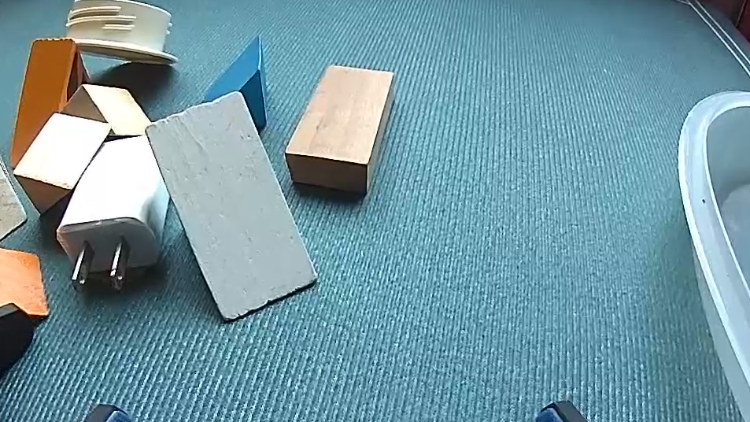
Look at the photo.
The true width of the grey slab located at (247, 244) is 2.9 cm.
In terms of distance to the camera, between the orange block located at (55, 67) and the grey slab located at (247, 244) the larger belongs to the orange block.
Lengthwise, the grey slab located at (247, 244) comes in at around 5.9 cm.
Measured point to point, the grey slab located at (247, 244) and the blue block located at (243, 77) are 7.5 cm apart.
